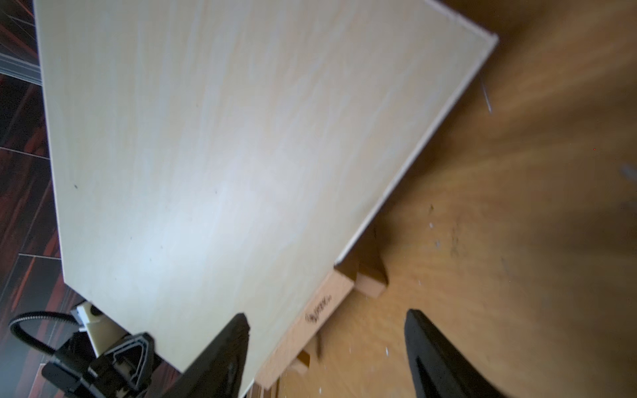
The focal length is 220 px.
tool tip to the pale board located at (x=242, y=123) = 126 mm
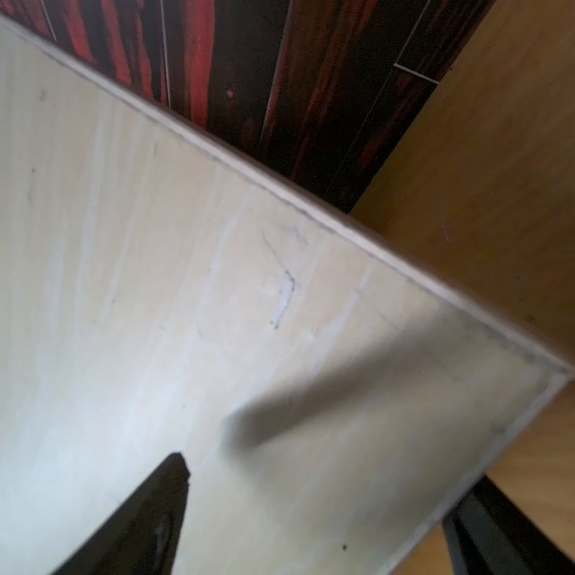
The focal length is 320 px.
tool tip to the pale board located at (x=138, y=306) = 75 mm
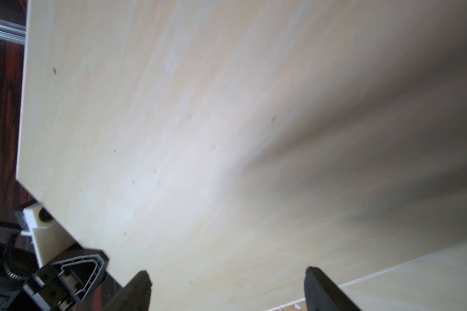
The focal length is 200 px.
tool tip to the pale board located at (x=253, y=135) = 78 mm
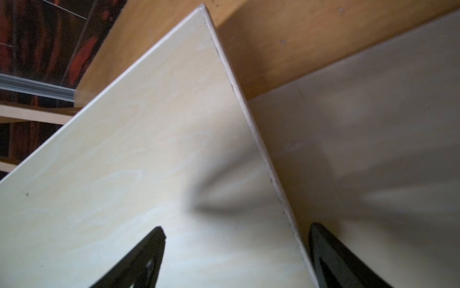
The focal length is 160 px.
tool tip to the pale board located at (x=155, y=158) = 87 mm
